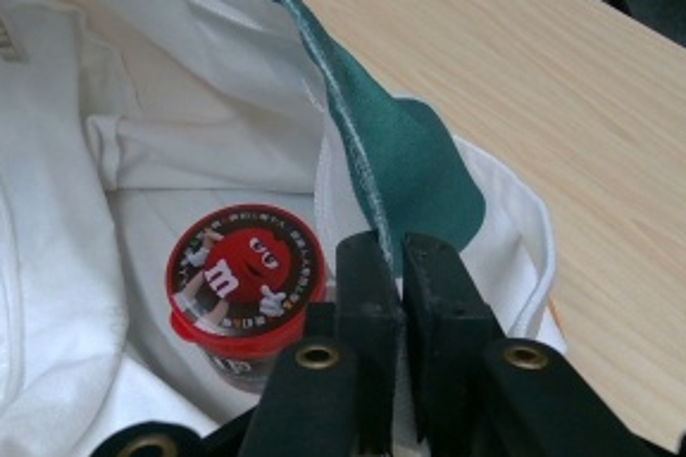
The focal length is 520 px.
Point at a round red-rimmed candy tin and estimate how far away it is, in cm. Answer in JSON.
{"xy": [244, 272], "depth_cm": 20.7}
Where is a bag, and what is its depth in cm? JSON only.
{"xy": [134, 94], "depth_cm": 28.9}
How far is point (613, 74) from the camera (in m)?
0.384
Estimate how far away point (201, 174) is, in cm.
30.8
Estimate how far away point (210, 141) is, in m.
0.298
